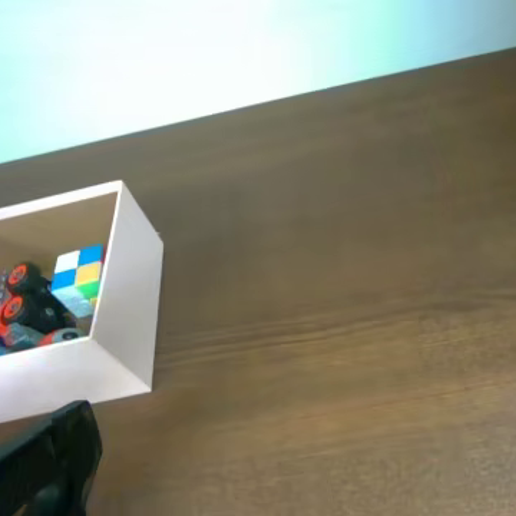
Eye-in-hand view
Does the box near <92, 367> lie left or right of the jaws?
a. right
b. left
b. left

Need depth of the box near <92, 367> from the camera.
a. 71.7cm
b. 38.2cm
b. 38.2cm

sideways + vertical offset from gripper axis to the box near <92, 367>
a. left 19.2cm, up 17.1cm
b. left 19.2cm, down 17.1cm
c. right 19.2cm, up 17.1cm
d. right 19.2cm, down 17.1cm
b. left 19.2cm, down 17.1cm

